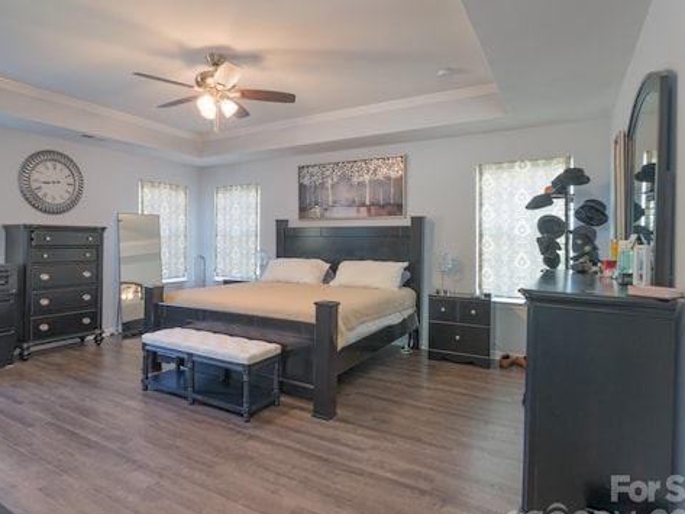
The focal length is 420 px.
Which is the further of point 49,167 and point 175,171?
point 175,171

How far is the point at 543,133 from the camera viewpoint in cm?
458

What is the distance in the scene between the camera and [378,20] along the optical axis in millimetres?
2893

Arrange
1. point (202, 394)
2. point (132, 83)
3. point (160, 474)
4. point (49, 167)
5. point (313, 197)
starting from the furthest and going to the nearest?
point (313, 197), point (49, 167), point (132, 83), point (202, 394), point (160, 474)

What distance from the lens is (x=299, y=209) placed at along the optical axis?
231 inches

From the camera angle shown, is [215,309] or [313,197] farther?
[313,197]

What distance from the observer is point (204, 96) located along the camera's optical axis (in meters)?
3.17

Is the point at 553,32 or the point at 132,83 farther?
the point at 132,83

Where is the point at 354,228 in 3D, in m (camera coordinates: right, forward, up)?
(0.12, 5.43, 0.37)

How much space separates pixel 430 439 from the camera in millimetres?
2844

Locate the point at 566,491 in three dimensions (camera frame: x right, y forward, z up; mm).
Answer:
(843, 1738, -894)

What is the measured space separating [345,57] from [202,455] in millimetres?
3094

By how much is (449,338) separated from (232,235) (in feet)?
11.7

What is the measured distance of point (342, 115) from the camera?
4948 millimetres

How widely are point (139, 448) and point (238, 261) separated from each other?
162 inches

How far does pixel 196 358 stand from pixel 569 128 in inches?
163

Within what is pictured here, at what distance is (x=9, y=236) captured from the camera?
4235 mm

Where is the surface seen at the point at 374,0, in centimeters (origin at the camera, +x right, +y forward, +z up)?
(18, 264, 158)

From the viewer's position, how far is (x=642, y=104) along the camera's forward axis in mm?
2266

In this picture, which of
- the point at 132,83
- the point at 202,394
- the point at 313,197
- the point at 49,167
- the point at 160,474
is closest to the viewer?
the point at 160,474

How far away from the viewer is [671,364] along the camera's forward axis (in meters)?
1.62

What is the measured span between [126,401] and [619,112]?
176 inches

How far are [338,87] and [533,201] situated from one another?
6.96 feet
